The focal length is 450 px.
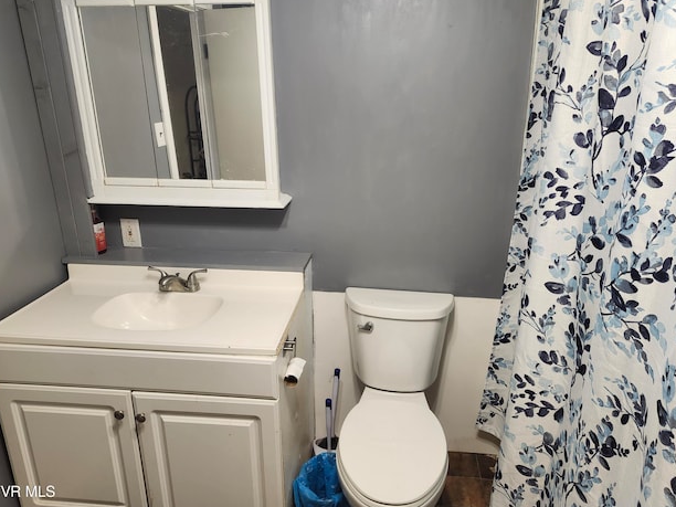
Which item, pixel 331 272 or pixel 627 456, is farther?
pixel 331 272

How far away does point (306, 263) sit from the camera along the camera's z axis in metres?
1.76

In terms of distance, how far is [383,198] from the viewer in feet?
5.79

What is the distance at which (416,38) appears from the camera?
5.19 feet

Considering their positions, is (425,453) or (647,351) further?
(425,453)

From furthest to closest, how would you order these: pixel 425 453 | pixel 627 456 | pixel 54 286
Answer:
1. pixel 54 286
2. pixel 425 453
3. pixel 627 456

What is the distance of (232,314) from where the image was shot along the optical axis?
5.01 ft

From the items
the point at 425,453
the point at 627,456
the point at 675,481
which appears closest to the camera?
the point at 675,481

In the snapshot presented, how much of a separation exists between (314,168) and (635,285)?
1.20 metres

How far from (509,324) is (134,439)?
4.54 ft

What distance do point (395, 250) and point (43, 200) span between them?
53.1 inches

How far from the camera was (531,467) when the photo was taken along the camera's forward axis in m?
1.40

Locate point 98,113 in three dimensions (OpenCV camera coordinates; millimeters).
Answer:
(-919, -540, 1732)

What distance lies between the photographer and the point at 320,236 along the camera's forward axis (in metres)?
1.84

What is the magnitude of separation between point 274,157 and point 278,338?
0.71 m

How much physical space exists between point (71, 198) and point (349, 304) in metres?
1.15

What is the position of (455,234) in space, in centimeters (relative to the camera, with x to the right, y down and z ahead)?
(47, -8, 178)

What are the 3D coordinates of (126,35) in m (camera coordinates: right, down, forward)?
(-0.78, -0.80, 1.65)

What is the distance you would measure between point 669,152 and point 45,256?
1918 mm

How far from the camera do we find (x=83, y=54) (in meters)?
1.66

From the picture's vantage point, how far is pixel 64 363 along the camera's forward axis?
1.39 metres

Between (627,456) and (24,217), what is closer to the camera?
(627,456)

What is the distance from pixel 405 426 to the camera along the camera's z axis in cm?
157
